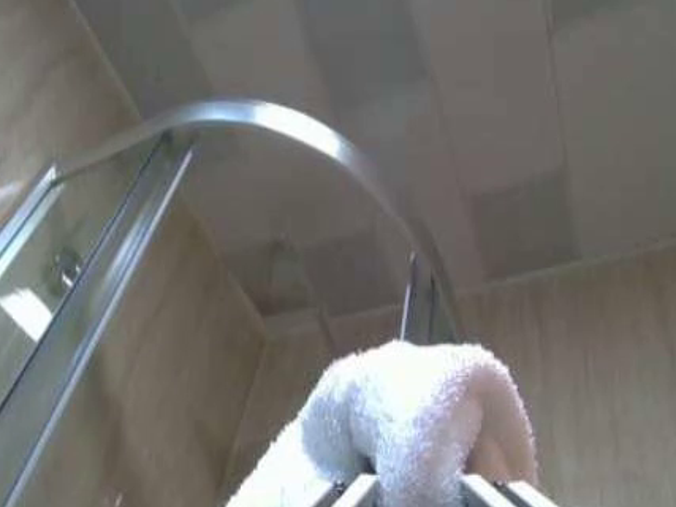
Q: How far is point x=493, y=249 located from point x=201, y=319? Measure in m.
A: Roughly 1.000 meters in a straight line.
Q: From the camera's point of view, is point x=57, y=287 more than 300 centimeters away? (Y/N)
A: N
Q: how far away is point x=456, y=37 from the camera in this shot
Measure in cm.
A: I'd say 137.0 centimeters.
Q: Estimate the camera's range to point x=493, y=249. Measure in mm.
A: Maybe 1665 millimeters.
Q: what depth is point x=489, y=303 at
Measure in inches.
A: I'd estimate 67.5 inches.
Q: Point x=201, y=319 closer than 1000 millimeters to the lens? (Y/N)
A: N
